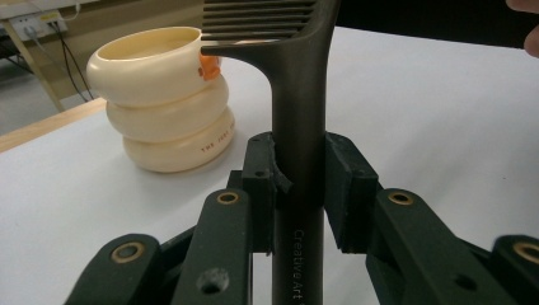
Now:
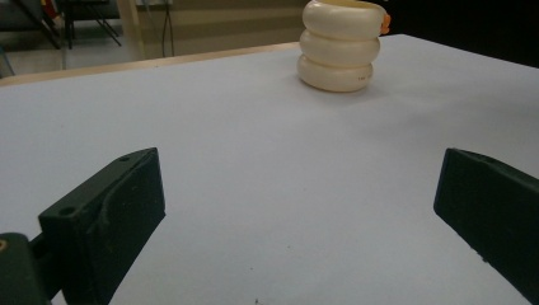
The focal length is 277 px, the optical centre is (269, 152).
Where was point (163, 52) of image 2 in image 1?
[75, 87]
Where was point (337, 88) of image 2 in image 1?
[178, 168]
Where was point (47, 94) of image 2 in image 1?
out of view
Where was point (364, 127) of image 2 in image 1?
hidden
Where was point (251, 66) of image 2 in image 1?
[79, 144]
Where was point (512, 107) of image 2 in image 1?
[430, 127]
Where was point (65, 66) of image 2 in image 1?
out of view
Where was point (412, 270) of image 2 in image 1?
out of view
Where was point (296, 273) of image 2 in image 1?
out of view
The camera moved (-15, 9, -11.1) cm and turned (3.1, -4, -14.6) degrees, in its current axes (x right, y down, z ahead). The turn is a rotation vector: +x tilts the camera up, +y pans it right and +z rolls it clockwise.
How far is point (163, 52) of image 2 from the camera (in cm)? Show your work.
Match in image 1: (75, 87)
Lens distortion: small
With the camera's turn undone = (75, 87) rotated by (-3.1, 4, 14.6) degrees = (124, 63)
Shift in x = 124 − 163 = -39 px
Pixels from centre = 124 − 269 = -145 px
Depth = (focal length × move right − pixels from centre × move ahead) ÷ shift = (277 × (-15) − (-145) × (-11.1)) ÷ (-39) = (-4155 − 1609.5) ÷ (-39) = -5764.5 ÷ (-39) = 147.8 cm
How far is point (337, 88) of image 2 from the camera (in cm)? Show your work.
Match in image 1: (178, 168)
Lens distortion: small
With the camera's turn undone = (178, 168) rotated by (-3.1, 4, 14.6) degrees = (196, 162)
Shift in x = 196 − 337 = -141 px
Pixels from centre = 196 − 269 = -73 px
Depth = (focal length × move right − pixels from centre × move ahead) ÷ shift = (277 × (-15) − (-73) × (-11.1)) ÷ (-141) = (-4155 − 810.3) ÷ (-141) = -4965.3 ÷ (-141) = 35.2 cm
